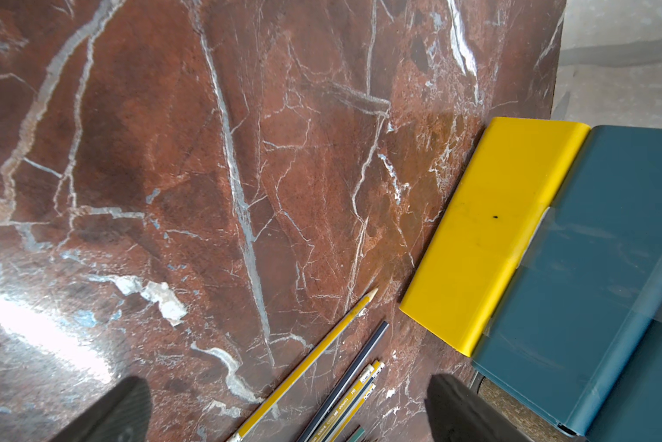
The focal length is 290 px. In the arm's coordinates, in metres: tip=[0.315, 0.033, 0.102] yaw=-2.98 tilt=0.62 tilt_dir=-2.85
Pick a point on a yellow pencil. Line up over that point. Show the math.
Yellow pencil: pixel (365, 299)
Spot straight below the gripper: (195, 267)
Gap right in the image ≈ 0.144 m
Gap up in the image ≈ -0.077 m
Image right, in the arm's axes = (cos(yaw), sin(yaw)) = (cos(-2.98), sin(-2.98)) = (-0.987, -0.161)
Image up, in the arm's axes = (-sin(yaw), cos(yaw)) = (0.161, -0.987)
Move = gap right × image right + gap up × image up = 0.144 × (-0.987, -0.161) + (-0.077) × (0.161, -0.987) = (-0.155, 0.053) m
Goal = tip + move = (0.315, 0.033) + (-0.155, 0.053) = (0.160, 0.086) m
Distance to move = √((-0.155)² + 0.053²) = 0.164 m
Lined up before moving (within 0.02 m)? 0.164 ≥ 0.02, so no
